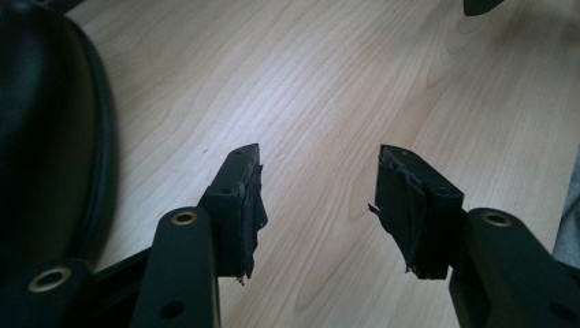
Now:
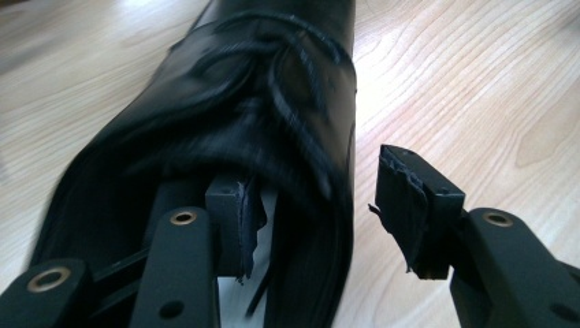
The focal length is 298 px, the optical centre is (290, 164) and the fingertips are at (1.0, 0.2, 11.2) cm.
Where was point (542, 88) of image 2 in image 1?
[370, 117]
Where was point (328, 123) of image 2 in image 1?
out of view
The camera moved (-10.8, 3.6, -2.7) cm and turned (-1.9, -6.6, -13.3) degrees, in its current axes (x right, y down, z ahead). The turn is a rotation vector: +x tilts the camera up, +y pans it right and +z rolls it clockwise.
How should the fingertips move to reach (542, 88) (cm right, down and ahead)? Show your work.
Match in image 1: (370, 117)
Lens distortion: small
Corrected for the turn = (370, 117) rotated by (1.9, 6.6, 13.3) degrees = (419, 129)
Parallax in x = 419 - 542 = -123 px
Pixels from centre = 419 - 290 = 129 px
Depth = (focal length * move right - pixels from centre * move ahead) / parallax = (298 * (-10.8) - 129 * (-2.7)) / (-123) = (-3218.4 - (-348.3)) / (-123) = -2870.1 / (-123) = 23.3 cm
Right of the camera ~ 20.0 cm
Down from the camera ~ -6.0 cm
Offset = (right, down, depth) - fingertips = (20.0, -6.0, 23.3) - (1.0, 0.2, 11.2) = (19.0, -6.2, 12.1) cm
Would closing now pinch that exact spot? no
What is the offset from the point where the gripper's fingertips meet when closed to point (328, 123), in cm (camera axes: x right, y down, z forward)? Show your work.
Match in image 1: out of view, so can't triangulate
Depth ~ 10.5 cm
Right of the camera = (x - centre x) * depth / focal length = (328 - 290) * 10.5 / 298 = 1.3 cm
Down from the camera = (y - centre y) * depth / focal length = (123 - 164) * 10.5 / 298 = -1.4 cm
Offset = (right, down, depth) - fingertips = (1.3, -1.4, 10.5) - (1.0, 0.2, 11.2) = (0.3, -1.6, -0.7) cm
Would closing now pinch that exact spot? maybe
